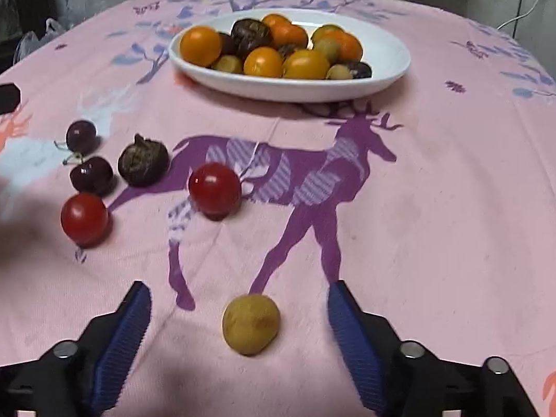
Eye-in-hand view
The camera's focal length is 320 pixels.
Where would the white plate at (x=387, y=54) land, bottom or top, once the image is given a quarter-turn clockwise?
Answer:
bottom
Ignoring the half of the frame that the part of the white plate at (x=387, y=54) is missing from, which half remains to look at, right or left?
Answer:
right
